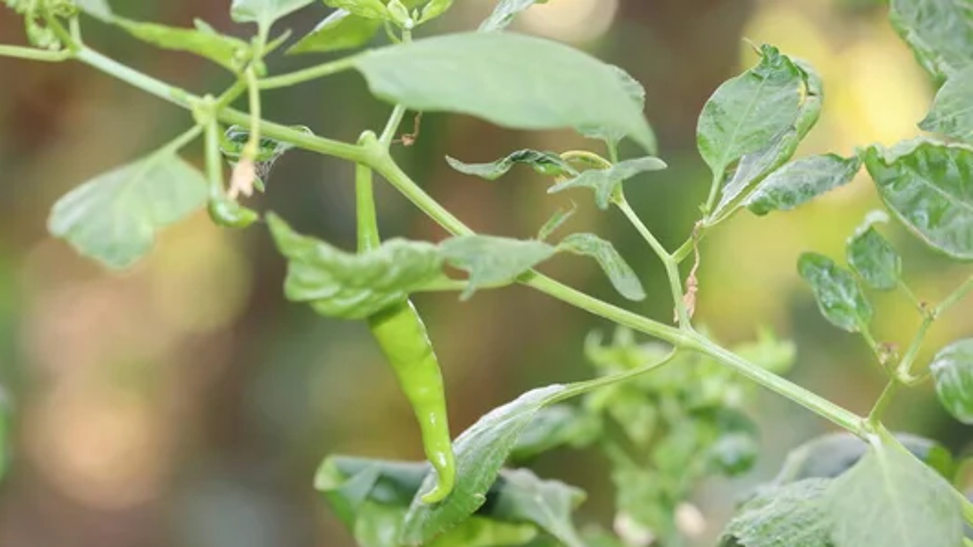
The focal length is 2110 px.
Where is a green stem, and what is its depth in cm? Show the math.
Location: (665, 263)
Edge pixels: (623, 197), (689, 327)
Size in the image = √((689 - 623)² + (327 - 197)²) = 146 px
True size ≈ 3.4 cm
Distance from the camera = focal length · true size / size in the image = 2110 · 3.4 / 146 = 49.1 cm
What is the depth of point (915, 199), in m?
0.497
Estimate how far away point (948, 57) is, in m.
0.519
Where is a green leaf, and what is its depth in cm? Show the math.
Location: (507, 81)
Edge pixels: (357, 63), (643, 114)
Size in the image = √((643 - 357)² + (114 - 63)²) = 291 px
True size ≈ 5.8 cm
Distance from the camera = focal length · true size / size in the image = 2110 · 5.8 / 291 = 42.1 cm
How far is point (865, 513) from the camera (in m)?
0.445
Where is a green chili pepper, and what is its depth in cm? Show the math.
Location: (412, 357)
Edge pixels: (364, 140), (448, 492)
Size in the image = √((448 - 364)² + (492 - 140)²) = 362 px
True size ≈ 8.8 cm
Distance from the camera = focal length · true size / size in the image = 2110 · 8.8 / 362 = 51.3 cm
